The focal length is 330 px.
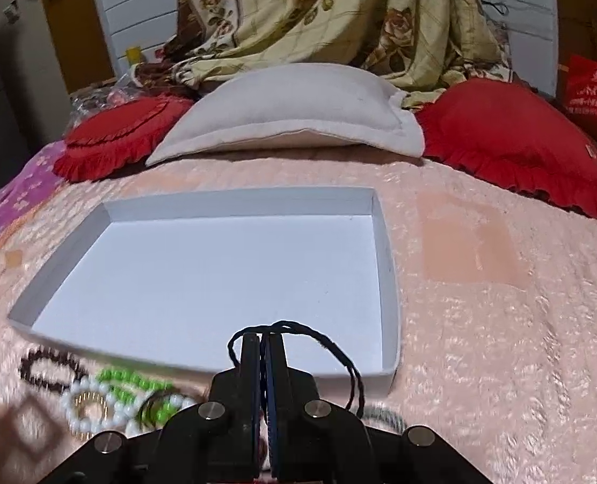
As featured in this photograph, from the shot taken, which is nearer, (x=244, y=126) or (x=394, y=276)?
(x=394, y=276)

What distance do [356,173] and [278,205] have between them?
0.131m

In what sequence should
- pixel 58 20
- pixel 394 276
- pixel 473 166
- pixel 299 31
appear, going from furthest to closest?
pixel 58 20, pixel 299 31, pixel 473 166, pixel 394 276

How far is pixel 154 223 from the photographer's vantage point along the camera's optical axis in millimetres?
371

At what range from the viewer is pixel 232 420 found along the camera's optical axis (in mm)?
74

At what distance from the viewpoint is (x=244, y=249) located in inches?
12.40

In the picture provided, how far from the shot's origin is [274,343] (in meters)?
0.112

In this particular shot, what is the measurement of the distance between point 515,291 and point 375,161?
264 millimetres

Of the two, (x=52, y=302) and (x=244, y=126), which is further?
(x=244, y=126)

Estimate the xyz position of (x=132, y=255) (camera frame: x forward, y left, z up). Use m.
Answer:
(0.325, 0.177, -0.013)

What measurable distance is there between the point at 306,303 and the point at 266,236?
9.8 cm

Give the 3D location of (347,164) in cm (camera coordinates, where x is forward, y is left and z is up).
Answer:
(44.3, -6.8, 10.5)

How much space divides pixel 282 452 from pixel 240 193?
0.307 metres

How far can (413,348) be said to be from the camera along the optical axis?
21.4cm

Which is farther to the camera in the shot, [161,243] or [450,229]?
[161,243]

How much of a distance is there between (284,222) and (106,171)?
37.0 cm

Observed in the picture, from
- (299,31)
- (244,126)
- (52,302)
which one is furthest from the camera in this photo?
(299,31)

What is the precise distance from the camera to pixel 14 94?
1207 millimetres

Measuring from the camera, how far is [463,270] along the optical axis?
0.864ft

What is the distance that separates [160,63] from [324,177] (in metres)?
0.907

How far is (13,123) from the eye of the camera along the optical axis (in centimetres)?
106.5

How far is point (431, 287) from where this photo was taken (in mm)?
256

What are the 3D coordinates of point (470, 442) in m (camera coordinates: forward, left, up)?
(0.152, -0.108, -0.116)
